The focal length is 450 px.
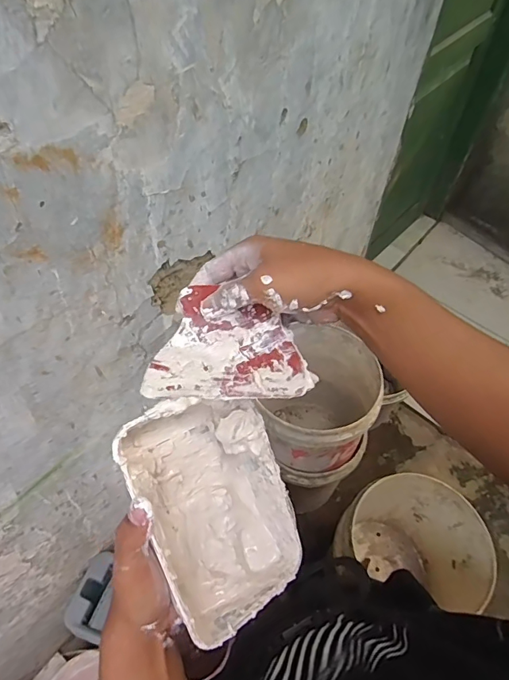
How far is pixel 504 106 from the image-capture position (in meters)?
1.88

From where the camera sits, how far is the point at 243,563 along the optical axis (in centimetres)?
36.9

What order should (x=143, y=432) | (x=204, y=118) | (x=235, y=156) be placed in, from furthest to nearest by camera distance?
(x=235, y=156) → (x=204, y=118) → (x=143, y=432)

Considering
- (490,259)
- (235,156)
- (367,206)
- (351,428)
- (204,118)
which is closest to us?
(204,118)

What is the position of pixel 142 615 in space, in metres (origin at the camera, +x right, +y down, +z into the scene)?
(-0.077, 0.190, 0.309)

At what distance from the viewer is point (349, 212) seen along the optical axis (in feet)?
3.78

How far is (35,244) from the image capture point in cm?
45.2

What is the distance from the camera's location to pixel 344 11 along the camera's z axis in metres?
0.65

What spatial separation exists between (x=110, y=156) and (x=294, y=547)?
414mm

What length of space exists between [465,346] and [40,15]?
40.5cm

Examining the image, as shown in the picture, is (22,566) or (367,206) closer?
(22,566)

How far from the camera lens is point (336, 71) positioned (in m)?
0.72

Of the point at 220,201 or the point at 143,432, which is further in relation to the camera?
the point at 220,201

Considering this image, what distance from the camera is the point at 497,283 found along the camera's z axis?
2.15 metres

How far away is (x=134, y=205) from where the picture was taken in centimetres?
52.6

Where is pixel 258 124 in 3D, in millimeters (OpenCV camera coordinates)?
(6, -302, 630)

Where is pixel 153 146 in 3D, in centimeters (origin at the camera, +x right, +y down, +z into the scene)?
(-11.3, -21.6, 50.3)

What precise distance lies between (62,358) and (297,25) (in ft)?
1.73

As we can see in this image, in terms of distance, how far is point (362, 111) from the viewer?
0.87m

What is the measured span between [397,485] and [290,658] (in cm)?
84.7

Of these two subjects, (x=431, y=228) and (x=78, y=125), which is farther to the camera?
(x=431, y=228)

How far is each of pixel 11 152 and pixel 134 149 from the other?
13.6cm

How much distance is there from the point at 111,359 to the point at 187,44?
41.4 centimetres
